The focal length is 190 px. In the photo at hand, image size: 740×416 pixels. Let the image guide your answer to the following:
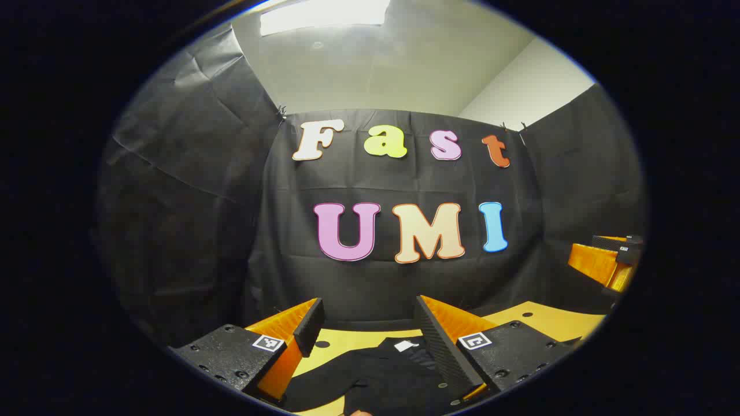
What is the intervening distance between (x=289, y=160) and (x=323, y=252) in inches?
23.94

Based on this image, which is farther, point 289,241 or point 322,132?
point 322,132

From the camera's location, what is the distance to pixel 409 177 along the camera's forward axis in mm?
883

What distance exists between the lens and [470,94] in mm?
1673

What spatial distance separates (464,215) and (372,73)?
6.652 ft

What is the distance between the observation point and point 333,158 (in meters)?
0.93

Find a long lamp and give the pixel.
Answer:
[324, 14]

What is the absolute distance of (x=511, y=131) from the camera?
95.3 cm

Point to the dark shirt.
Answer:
(381, 375)

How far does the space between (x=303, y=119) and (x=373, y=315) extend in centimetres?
134.6

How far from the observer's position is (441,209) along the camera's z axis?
81.9 cm

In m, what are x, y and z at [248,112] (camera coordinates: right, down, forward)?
(-0.588, -0.540, 0.621)

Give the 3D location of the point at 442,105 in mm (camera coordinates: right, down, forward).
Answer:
(1004, -1640, 1996)

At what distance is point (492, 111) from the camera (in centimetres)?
144.7

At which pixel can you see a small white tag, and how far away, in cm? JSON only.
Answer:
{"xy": [406, 345], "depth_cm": 42.5}

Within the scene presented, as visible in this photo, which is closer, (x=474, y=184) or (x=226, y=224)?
(x=226, y=224)

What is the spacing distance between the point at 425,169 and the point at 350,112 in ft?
2.10

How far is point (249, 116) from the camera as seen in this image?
2.096 feet

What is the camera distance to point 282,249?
0.80 meters

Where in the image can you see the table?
[549,320]

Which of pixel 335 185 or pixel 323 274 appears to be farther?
pixel 335 185
